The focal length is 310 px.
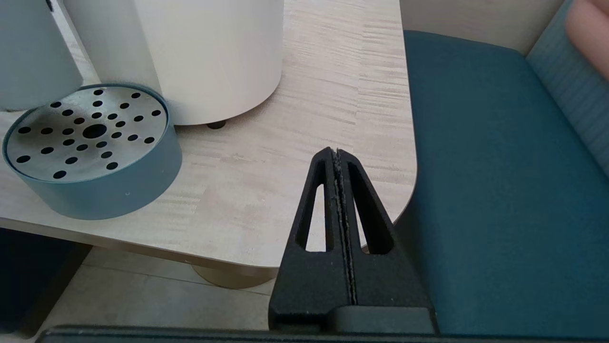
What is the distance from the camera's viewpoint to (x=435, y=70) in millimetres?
868

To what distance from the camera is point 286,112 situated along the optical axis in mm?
344

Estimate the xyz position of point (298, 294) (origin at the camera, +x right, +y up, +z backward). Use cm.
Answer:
(-0.2, -2.7, -6.9)

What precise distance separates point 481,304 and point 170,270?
2.943 ft

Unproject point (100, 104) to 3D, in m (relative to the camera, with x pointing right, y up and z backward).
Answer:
(-0.171, 0.057, -0.253)

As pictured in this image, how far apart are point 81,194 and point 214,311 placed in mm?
804

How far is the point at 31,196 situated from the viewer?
0.820 ft

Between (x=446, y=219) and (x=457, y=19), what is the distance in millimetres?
831

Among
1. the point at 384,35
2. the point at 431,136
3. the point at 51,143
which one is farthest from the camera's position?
the point at 431,136

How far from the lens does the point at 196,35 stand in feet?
0.78

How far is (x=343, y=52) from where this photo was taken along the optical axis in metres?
0.44

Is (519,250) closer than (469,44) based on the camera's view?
Yes

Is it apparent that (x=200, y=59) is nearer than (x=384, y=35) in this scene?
Yes

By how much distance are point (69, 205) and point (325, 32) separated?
40.4 cm

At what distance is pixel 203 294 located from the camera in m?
0.95

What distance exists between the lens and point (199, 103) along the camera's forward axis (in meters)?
0.28

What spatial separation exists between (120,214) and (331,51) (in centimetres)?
33.7

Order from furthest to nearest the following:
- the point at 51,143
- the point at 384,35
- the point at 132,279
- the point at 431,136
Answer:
the point at 132,279 > the point at 431,136 > the point at 384,35 > the point at 51,143

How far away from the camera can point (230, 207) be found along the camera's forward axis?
0.853 ft

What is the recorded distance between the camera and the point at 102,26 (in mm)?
226

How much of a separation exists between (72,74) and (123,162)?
78mm

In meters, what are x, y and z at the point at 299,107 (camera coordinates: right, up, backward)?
(-0.007, 0.075, -0.351)
